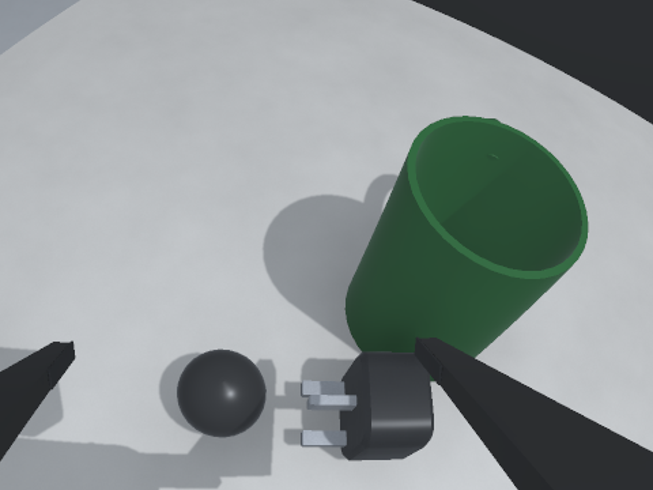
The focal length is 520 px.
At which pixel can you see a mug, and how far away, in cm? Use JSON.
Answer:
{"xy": [489, 217], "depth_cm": 24.1}

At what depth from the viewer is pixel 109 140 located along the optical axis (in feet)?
0.95

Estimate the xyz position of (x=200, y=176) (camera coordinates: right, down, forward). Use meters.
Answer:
(-0.071, -0.039, 0.287)

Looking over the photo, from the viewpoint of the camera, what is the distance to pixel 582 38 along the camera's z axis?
524mm

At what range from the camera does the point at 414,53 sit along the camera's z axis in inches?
15.50

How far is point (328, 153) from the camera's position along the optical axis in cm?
31.5

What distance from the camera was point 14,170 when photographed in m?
0.27

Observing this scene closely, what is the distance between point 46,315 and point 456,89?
31.7 centimetres

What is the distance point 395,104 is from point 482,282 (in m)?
0.21

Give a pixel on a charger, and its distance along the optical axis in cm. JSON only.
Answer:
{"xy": [374, 407], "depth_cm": 18.8}

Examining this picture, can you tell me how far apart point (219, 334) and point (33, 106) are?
200 mm

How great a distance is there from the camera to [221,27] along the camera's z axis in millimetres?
370

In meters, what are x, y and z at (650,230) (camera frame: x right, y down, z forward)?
(0.240, -0.008, 0.338)

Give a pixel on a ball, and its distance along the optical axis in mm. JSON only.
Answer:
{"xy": [221, 394], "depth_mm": 187}

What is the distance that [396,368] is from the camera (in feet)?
0.65

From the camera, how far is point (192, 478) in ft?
0.65
